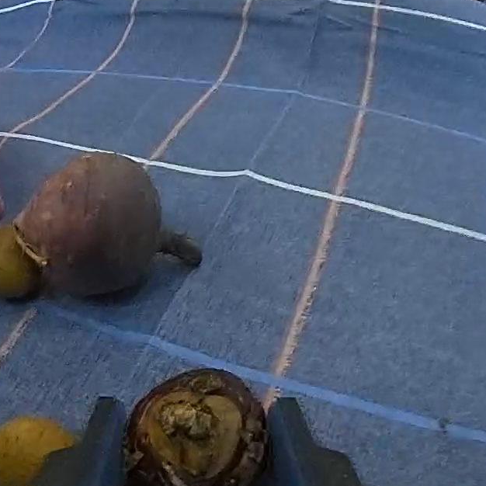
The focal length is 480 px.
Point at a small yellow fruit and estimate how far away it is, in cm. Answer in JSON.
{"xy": [21, 449], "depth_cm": 10.7}
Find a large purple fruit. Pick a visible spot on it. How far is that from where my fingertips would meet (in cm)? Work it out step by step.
Where the fingertips would meet: at (195, 418), depth ≈ 12.9 cm
Large purple fruit: at (102, 234), depth ≈ 13.9 cm
Forward = object depth − fingertip depth = 13.9 − 12.9 = 1.0 cm
Right of the fingertips ≈ -2.7 cm
Down from the fingertips ≈ -5.2 cm
Total distance = √(forward² + right² + down²) = √(1.0² + (-2.7)² + (-5.2)²) = 5.9 cm
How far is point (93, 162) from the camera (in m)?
0.145
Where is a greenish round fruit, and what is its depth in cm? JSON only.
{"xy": [1, 262], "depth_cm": 15.3}
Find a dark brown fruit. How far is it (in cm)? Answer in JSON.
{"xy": [199, 455], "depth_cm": 10.5}
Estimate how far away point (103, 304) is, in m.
0.163
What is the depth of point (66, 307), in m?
0.163
